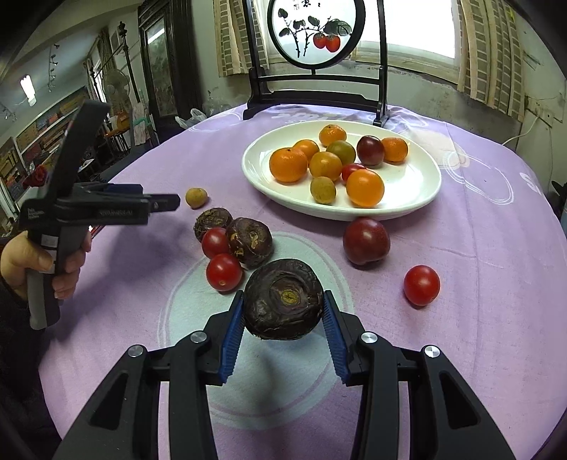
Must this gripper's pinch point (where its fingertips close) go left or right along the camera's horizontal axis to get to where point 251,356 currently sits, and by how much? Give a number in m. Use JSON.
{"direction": "left", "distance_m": 0.024}

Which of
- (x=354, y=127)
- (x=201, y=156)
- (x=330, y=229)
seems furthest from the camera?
(x=201, y=156)

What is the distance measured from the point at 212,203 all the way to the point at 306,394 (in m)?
0.230

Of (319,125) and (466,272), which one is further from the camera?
(319,125)

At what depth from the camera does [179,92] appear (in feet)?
3.759

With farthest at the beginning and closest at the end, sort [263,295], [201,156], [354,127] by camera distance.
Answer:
[201,156] → [354,127] → [263,295]

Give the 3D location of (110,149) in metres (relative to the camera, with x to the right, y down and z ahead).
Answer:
(-2.840, -1.493, 2.478)

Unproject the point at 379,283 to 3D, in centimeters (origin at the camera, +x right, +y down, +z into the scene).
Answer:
(7.7, 3.5, 16.2)

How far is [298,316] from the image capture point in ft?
0.330

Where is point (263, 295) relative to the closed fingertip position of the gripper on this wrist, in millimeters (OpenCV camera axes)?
(-12, -9, -22)

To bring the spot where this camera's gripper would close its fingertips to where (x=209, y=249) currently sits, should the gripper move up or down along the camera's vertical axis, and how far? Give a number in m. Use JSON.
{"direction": "up", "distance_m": 0.029}

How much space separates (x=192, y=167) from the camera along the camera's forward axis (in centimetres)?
33.7

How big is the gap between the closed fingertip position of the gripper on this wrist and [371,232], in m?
0.083

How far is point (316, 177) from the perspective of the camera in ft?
0.776

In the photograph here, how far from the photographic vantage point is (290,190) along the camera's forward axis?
0.245 meters

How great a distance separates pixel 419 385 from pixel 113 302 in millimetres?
257

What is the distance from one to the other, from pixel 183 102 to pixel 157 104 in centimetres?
38.6

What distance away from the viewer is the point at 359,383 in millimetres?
63

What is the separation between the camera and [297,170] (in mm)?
239

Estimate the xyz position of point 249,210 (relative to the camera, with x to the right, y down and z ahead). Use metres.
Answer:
(-0.039, -0.034, 0.240)

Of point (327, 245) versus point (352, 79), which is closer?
point (327, 245)

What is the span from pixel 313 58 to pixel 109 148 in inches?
147.49

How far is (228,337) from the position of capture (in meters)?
0.079

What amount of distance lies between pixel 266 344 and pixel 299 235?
105 millimetres

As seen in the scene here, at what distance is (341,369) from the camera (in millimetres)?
70

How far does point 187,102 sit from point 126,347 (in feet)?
5.494

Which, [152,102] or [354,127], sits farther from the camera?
[152,102]
